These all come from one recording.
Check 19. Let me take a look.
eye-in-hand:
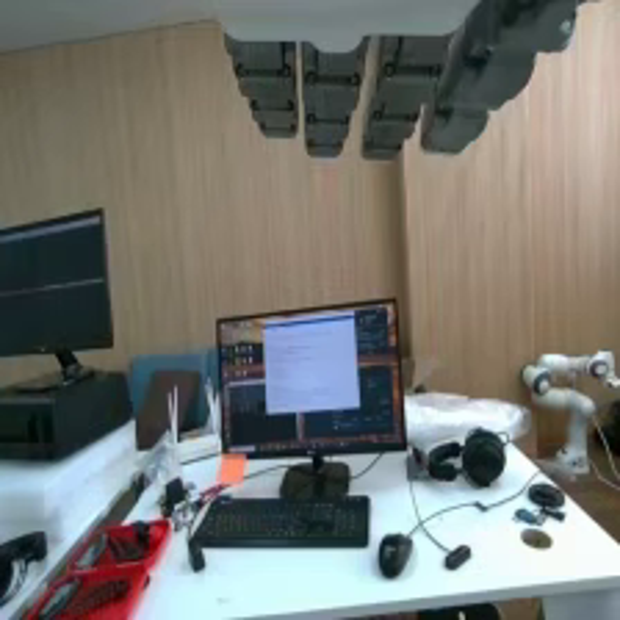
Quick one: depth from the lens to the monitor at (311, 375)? 1.09 m
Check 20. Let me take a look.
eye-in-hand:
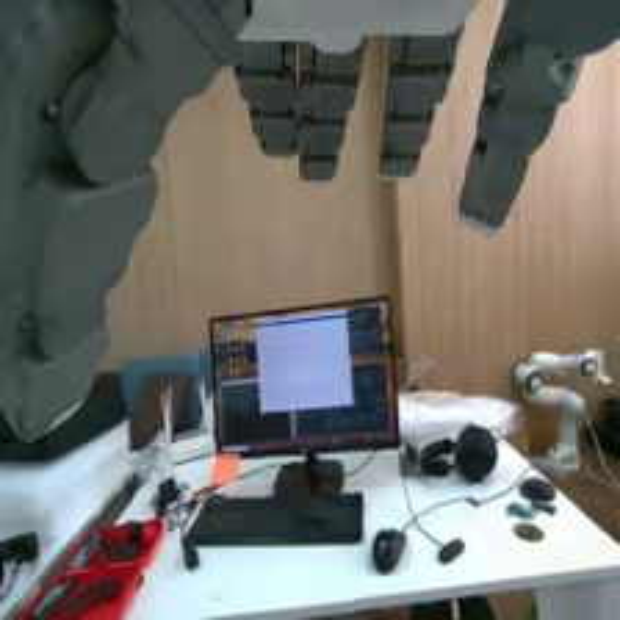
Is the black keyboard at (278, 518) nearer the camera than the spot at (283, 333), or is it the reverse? the black keyboard at (278, 518)
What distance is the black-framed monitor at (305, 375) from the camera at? 1.09 m
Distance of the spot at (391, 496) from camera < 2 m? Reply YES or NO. YES
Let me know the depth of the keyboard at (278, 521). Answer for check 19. 0.95 m
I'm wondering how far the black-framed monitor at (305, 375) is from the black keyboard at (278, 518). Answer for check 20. 0.30 m
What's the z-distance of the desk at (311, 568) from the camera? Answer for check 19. 0.82 m
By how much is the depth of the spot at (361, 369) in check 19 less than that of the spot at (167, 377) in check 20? 1.34 m
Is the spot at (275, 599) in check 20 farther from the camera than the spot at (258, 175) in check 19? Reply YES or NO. NO
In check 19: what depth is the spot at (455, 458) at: 1.10 m
